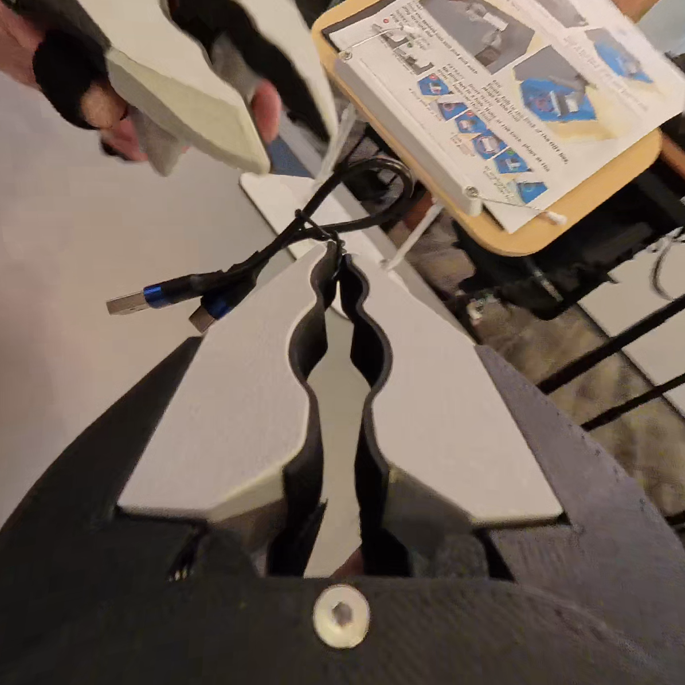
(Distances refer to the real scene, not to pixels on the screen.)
Prompt: Measure how far point [332, 497] and point [334, 486] are from each other.
Response: 0.4 inches

Prompt: Estimate how far from the lens point [466, 55] is.
[1] 27.1 inches [2] 12.0 inches [3] 40.6 inches [4] 18.1 inches
Response: 4

Prompt: Could you estimate how much farther point [491, 114] is from the camera than point [334, 486]?
[1] 6.2 inches [2] 3.5 inches
Response: 2

Prompt: From where this photo was taken, how far away is point [219, 154]?
[1] 14.1 inches [2] 8.9 inches [3] 5.6 inches [4] 22.5 inches
Response: 3

Prompt: point [375, 171] vs point [332, 497], which is further away
[1] point [375, 171] [2] point [332, 497]
Response: 1

Prompt: For the log: distance between point [219, 154] and point [375, 171]?
[1] 362.2 inches [2] 167.2 inches [3] 113.7 inches [4] 246.1 inches
Response: 3

Prompt: Point [646, 365] — depth?
[1] 755.8 inches [2] 350.5 inches [3] 162.5 inches
Response: 3

